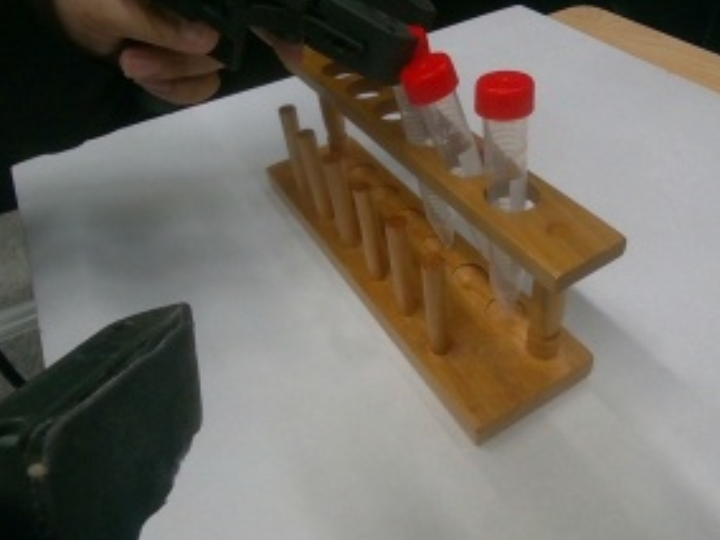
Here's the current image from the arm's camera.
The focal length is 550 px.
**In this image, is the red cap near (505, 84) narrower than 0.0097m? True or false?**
False.

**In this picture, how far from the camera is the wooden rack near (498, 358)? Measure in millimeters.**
I'd say 255mm.

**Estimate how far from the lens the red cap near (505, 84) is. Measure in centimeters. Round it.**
Maybe 19cm.

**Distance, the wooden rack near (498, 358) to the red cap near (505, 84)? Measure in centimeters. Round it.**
About 12cm.

